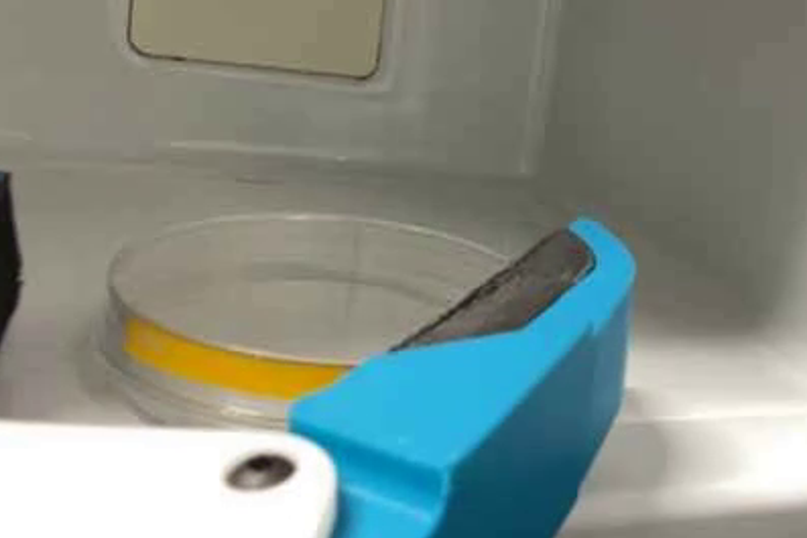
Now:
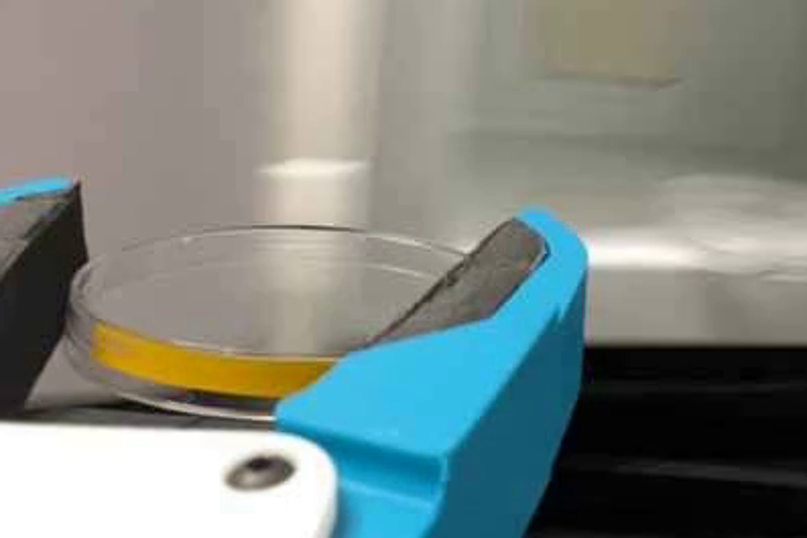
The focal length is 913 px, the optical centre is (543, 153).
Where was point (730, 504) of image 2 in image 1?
out of view
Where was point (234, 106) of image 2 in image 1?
out of view
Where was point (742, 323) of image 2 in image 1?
out of view
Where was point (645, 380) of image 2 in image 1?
out of view
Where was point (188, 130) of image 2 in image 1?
out of view
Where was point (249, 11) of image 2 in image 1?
out of view
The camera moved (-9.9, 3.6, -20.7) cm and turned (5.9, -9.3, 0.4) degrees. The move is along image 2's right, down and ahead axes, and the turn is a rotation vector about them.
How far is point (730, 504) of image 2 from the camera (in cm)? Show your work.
In image 1: out of view, so can't triangulate
Depth ≈ 33.0 cm
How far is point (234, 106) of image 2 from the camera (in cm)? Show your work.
In image 1: out of view, so can't triangulate
Depth ≈ 33.1 cm
